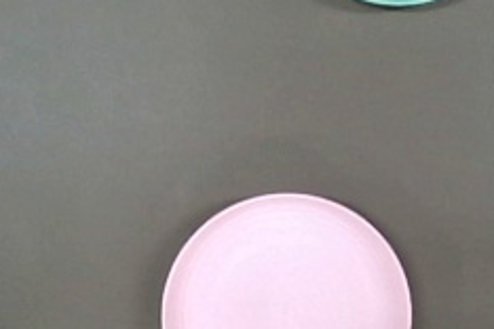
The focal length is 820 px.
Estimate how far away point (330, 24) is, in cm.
64.5
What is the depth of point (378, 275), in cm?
66.1
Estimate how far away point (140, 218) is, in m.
0.663
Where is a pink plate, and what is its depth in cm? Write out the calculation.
Position in the image: (286, 315)
Edge pixels: (161, 317), (412, 317)
Span in pixels = 412 − 161 = 251 px
Actual span ≈ 20.1 cm
Distance = focal length × actual span / span in pixels = 820 × 20.1 / 251 = 65.7 cm
